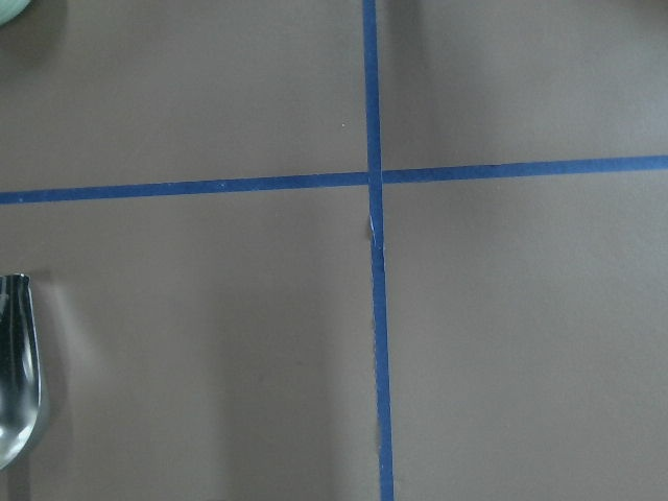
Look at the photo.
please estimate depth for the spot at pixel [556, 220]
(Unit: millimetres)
Around 352mm.
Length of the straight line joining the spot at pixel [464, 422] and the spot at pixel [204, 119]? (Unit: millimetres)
Around 303mm.
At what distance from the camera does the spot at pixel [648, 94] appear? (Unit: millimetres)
Around 348mm.
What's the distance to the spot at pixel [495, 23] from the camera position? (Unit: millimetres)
Around 360mm.
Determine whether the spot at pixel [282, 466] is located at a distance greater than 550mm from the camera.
No.
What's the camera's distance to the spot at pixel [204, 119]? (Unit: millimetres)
Around 379mm.
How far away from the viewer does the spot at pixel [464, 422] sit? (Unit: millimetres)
Around 353mm.
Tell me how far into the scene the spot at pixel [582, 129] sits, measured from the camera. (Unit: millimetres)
Around 352mm.
